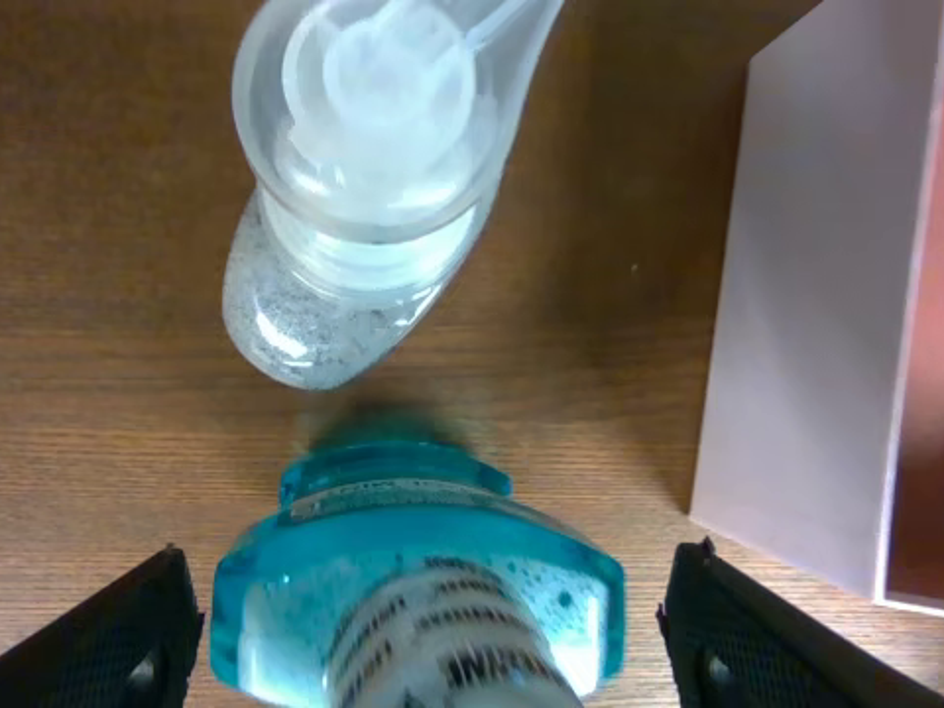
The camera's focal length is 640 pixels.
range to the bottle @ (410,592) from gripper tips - 0.7 cm
